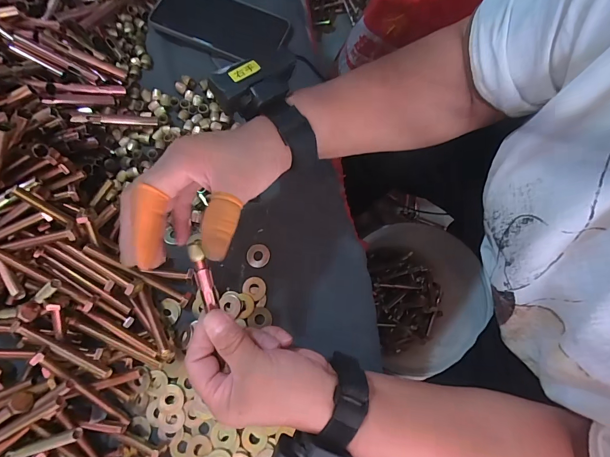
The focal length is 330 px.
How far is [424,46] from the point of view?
30.7 centimetres

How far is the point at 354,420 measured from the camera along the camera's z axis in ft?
0.76

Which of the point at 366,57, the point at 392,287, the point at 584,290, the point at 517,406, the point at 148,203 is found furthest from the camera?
the point at 392,287

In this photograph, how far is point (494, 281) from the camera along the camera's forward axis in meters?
0.33

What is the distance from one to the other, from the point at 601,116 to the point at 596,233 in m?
0.08

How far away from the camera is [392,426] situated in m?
0.24

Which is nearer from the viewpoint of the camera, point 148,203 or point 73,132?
point 148,203

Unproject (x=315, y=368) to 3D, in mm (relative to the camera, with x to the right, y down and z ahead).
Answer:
(8, 104, 246)

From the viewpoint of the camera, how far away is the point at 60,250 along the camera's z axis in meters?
0.31

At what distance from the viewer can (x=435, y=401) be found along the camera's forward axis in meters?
0.27

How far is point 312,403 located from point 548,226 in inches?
8.42

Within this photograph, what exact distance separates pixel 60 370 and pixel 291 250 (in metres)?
0.23

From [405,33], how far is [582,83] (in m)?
0.29

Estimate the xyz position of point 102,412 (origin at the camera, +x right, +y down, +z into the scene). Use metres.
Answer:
(-0.188, 0.172, 0.311)

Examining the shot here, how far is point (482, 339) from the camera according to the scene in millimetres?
475

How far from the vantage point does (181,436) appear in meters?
0.31

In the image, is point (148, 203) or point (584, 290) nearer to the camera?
point (148, 203)

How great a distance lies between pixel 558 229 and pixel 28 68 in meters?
0.51

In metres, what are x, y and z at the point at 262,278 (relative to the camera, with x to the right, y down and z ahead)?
(-0.044, 0.052, 0.344)

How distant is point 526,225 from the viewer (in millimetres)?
272

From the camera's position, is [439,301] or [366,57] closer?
[366,57]

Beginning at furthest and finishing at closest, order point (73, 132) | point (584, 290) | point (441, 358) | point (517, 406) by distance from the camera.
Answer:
1. point (441, 358)
2. point (73, 132)
3. point (517, 406)
4. point (584, 290)

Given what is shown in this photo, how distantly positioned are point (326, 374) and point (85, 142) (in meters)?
0.34
